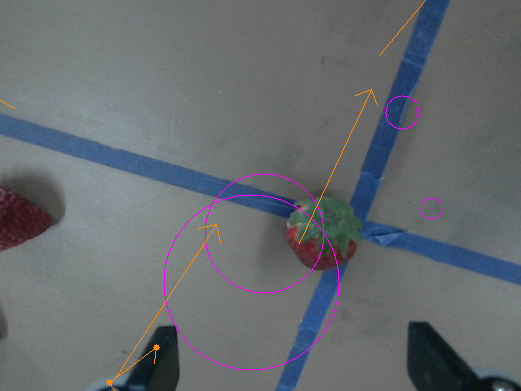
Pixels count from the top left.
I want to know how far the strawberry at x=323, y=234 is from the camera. 15.2 centimetres
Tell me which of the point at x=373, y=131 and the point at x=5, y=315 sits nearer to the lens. the point at x=373, y=131
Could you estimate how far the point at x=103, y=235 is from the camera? 18.9 centimetres
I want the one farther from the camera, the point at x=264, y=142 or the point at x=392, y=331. the point at x=392, y=331
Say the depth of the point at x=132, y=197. 18.2 centimetres
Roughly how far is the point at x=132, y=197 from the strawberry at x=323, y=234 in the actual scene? 9.3 centimetres
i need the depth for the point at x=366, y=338 19.8 centimetres
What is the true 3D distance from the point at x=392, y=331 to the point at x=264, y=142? 11.9 centimetres
